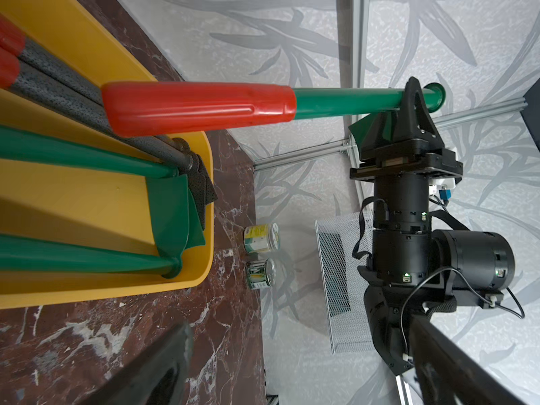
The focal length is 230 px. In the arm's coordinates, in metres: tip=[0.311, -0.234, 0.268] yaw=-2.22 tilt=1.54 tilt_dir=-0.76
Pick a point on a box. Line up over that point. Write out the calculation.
Box: pixel (83, 291)
Going straight down, the gripper lands: left of the image
Gap right in the image ≈ 0.015 m
Gap up in the image ≈ 0.061 m
Image right, in the arm's axes = (cos(yaw), sin(yaw)) = (cos(-2.22), sin(-2.22)) = (-0.605, -0.797)
Image up, in the arm's axes = (-sin(yaw), cos(yaw)) = (0.797, -0.605)
Move = gap right × image right + gap up × image up = 0.015 × (-0.605, -0.797) + 0.061 × (0.797, -0.605) = (0.040, -0.049) m
Goal = tip + move = (0.311, -0.234) + (0.040, -0.049) = (0.351, -0.283) m
Length of the move = √(0.040² + (-0.049)²) = 0.063 m
Lined up already (within 0.02 m)? 0.063 ≥ 0.02, so no
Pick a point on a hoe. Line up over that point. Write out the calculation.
Hoe: pixel (195, 106)
Going straight down, the gripper lands: left of the image
Gap right in the image ≈ -0.079 m, ignoring height (the point only appears right of the landing spot because of the viewpoint)
Gap up in the image ≈ 0.083 m
Image right, in the arm's axes = (cos(yaw), sin(yaw)) = (cos(-2.22), sin(-2.22)) = (-0.605, -0.797)
Image up, in the arm's axes = (-sin(yaw), cos(yaw)) = (0.797, -0.605)
Move = gap right × image right + gap up × image up = -0.079 × (-0.605, -0.797) + 0.083 × (0.797, -0.605) = (0.114, 0.013) m
Goal = tip + move = (0.311, -0.234) + (0.114, 0.013) = (0.425, -0.221) m
Length of the move = √(0.114² + 0.013²) = 0.115 m
Lined up already (within 0.02 m)? 0.115 ≥ 0.02, so no
